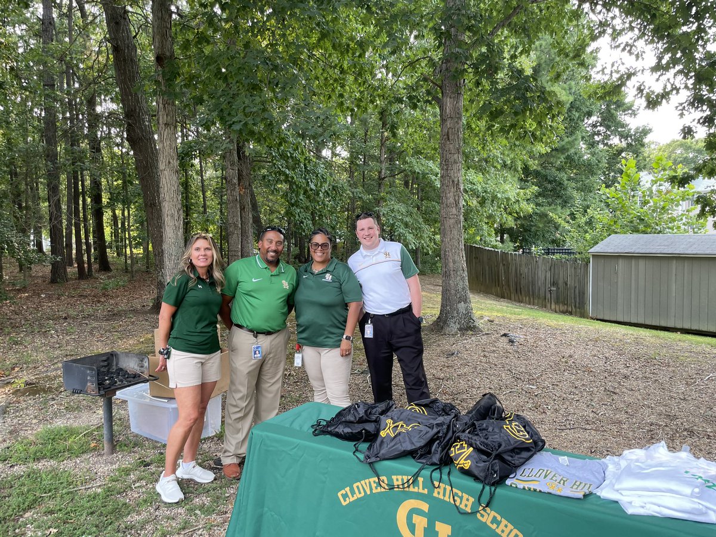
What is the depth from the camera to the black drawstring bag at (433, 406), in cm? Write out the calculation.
Edge pixels: (405, 407), (458, 408)
Actual span across the view: about 27.6 cm
Span in the image = sqrt((458 - 405)^2 + (408 - 407)^2) = 53 px
Focal length: about 480 px
Distance from the camera = focal length * actual span / span in the image = 480 * 27.6 / 53 = 250.0 cm
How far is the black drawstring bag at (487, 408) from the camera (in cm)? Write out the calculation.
Edge pixels: (464, 414), (503, 407)
Actual span across the view: about 19.6 cm
Span in the image = sqrt((503 - 464)^2 + (414 - 407)^2) = 40 px
Distance from the camera = focal length * actual span / span in the image = 480 * 19.6 / 40 = 235.2 cm
